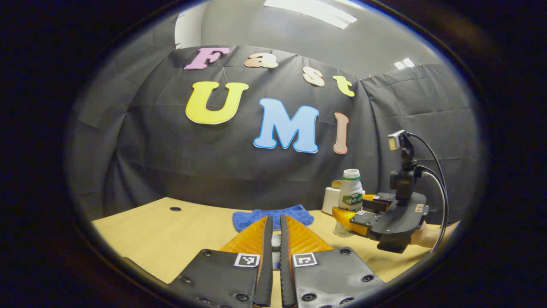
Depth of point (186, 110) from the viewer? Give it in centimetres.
~59.0 cm
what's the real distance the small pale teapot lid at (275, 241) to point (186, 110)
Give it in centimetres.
~78.4 cm
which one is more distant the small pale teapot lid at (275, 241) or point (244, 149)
Point (244, 149)
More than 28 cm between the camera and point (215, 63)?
Yes
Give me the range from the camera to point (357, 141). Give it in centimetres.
~88.3 cm
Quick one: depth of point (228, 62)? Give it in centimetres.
~70.6 cm
